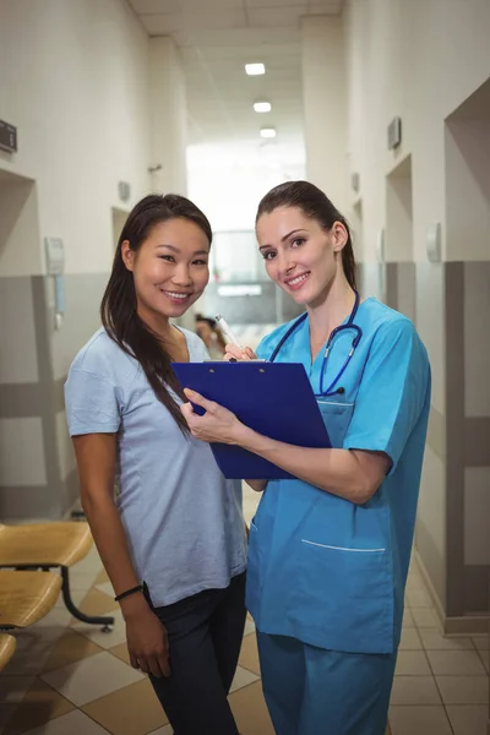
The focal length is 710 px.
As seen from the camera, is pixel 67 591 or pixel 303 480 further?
pixel 67 591

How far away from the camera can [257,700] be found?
8.37 ft

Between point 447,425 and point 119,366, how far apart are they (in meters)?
1.86

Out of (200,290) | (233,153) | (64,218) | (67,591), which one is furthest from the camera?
(233,153)

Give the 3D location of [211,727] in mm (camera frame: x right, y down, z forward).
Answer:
(-69, 735, 1456)

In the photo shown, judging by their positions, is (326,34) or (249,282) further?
(249,282)

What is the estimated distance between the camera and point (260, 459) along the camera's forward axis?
1.34 metres

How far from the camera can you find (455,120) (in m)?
2.82

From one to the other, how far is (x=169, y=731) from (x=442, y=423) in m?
1.58

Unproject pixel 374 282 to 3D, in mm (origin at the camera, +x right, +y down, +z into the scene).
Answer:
(950, -626, 5234)

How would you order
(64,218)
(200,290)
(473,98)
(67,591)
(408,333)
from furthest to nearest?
(64,218) → (67,591) → (473,98) → (200,290) → (408,333)

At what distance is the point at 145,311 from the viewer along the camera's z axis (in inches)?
61.4

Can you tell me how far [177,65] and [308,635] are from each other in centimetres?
711

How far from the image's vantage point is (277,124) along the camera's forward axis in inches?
438

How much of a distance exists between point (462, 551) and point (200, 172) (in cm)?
1246

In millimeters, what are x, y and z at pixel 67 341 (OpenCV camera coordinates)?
(-1132, -168, 4555)

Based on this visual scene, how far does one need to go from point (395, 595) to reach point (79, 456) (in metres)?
0.67

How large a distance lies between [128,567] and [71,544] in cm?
156

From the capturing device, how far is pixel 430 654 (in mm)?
2865

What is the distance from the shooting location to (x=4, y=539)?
2934 mm

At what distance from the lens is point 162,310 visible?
1.52 m

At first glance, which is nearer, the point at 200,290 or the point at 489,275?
the point at 200,290

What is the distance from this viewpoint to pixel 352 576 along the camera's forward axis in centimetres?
132
